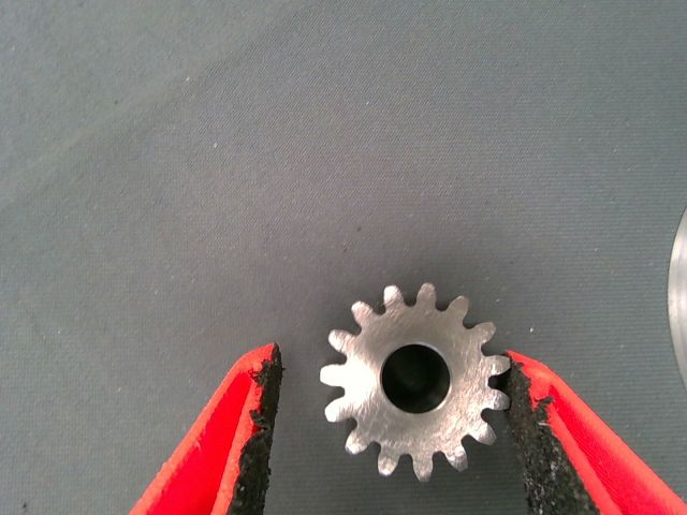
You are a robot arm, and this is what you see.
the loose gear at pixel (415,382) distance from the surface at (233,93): 0.099 m
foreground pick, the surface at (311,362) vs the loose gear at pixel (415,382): The loose gear at pixel (415,382)
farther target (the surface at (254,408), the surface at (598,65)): The surface at (598,65)
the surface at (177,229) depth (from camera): 0.121 m
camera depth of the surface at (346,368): 0.089 m
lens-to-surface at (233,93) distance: 0.127 m
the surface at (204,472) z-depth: 0.062 m
